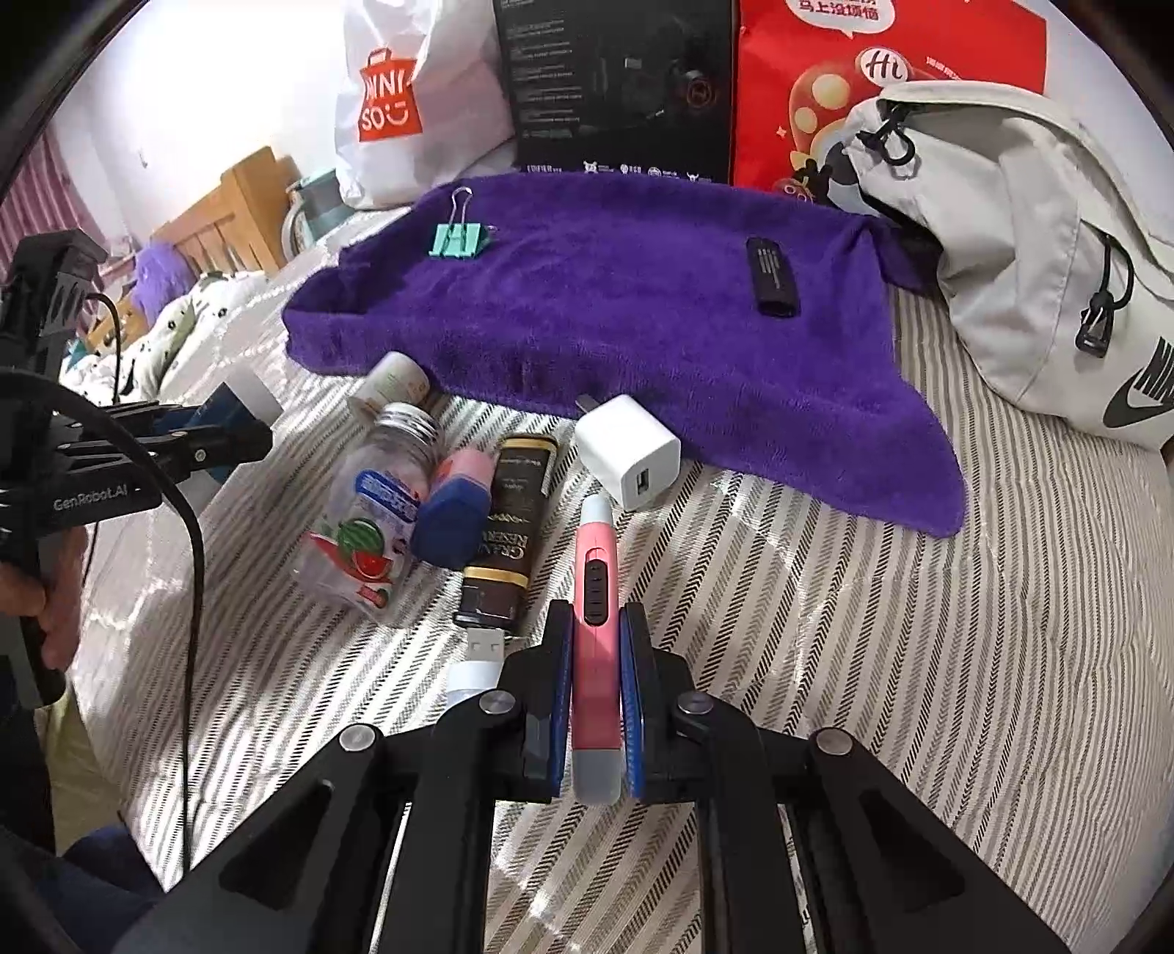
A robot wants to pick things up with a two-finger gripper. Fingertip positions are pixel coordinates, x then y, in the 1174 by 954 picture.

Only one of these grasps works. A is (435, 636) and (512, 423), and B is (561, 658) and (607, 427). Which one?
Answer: A

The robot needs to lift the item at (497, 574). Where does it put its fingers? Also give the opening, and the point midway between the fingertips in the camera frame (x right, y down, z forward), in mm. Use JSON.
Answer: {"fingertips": [[443, 633], [456, 423]], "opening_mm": 90, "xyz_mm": [-54, 5, 159]}

